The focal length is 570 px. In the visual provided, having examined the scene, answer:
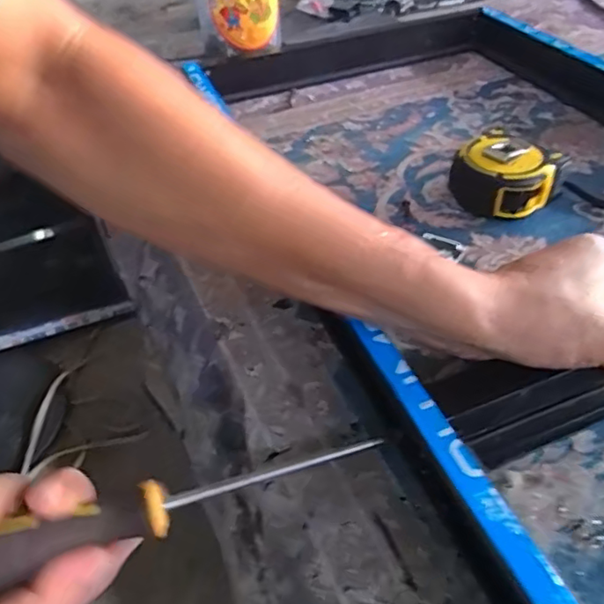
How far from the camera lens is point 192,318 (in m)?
0.400

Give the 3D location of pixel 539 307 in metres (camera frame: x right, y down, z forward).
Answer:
(0.115, 0.003, 0.274)

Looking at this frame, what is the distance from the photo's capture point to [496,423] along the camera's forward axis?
12.28 inches

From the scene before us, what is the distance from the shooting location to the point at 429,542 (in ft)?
0.887

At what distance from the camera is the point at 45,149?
0.852 feet

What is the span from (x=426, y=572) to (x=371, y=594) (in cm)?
2.8

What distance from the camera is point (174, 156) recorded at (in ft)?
0.829

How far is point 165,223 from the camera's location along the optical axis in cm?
27.6

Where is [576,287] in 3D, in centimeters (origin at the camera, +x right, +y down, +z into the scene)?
(13.5, -0.7, 27.9)

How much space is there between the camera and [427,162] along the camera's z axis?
20.41 inches

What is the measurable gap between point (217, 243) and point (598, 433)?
0.750 feet

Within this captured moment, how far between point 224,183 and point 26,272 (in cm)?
147.4

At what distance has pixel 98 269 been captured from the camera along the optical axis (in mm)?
1537

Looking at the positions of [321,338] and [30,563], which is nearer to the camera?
[30,563]

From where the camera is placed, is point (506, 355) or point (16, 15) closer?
point (16, 15)

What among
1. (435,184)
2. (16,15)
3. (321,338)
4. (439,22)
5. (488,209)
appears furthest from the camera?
(439,22)

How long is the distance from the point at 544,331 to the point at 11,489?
261 mm

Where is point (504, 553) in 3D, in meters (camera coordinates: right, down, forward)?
(0.082, 0.102, 0.230)

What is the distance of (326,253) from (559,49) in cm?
47.4

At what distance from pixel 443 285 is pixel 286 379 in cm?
11.8

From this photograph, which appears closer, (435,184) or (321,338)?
(321,338)

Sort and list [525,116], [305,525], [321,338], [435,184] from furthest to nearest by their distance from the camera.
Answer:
[525,116] → [435,184] → [321,338] → [305,525]

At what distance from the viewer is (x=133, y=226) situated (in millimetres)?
284
